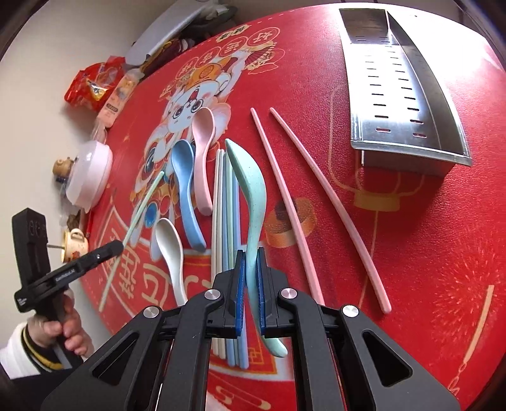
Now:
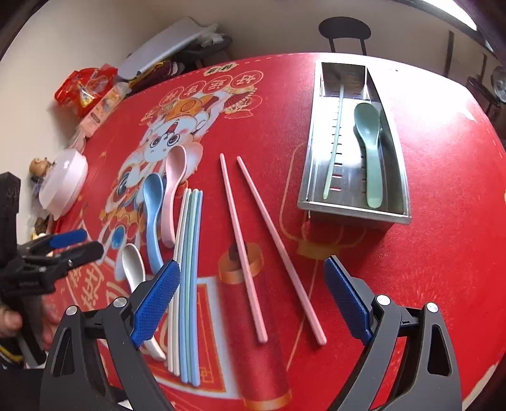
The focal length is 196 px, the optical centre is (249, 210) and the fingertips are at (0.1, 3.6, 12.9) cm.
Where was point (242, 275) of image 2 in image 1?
[294, 236]
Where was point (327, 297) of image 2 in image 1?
[391, 255]
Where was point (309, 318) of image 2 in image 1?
[373, 281]
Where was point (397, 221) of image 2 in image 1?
[459, 161]
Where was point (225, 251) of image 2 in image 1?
[271, 210]
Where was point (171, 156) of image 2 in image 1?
[197, 120]
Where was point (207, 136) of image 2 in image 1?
[233, 94]
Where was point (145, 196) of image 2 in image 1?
[175, 166]
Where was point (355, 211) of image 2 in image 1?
[416, 150]
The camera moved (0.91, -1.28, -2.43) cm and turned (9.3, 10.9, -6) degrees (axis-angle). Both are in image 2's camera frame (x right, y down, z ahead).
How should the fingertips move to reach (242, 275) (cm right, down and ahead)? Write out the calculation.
Match in image 1: (294, 236)
Lens distortion: small
With the camera's turn undone = (294, 236) rotated by (-9.3, -10.9, 6) degrees = (252, 271)
Shift in x = 252 - 242 = 10 px
Pixels from centre = 252 - 249 = 3 px
Depth = (focal length × move right - pixels from centre × move ahead) / shift = (196 × 0.91 - 3 × (-2.43)) / 10 = (178.36 - (-7.29)) / 10 = 185.65 / 10 = 18.6 cm
Right of the camera ≈ -0.7 cm
Down from the camera ≈ 6.4 cm
From the fingertips = (right, down, depth) - fingertips = (-0.7, 6.4, 18.6) - (0.1, 3.6, 12.9) = (-0.8, 2.8, 5.7) cm
Is that point where the fingertips would close? no
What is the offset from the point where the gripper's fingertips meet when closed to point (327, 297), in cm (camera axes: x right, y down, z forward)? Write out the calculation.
Match in image 1: (391, 255)
Lens distortion: too large to triangulate
Depth by eye ≈ 14.6 cm
Right of the camera ≈ 6.7 cm
Down from the camera ≈ 7.4 cm
From the fingertips = (right, down, depth) - fingertips = (6.7, 7.4, 14.6) - (0.1, 3.6, 12.9) = (6.6, 3.8, 1.7) cm
Is that point where the fingertips would close? no
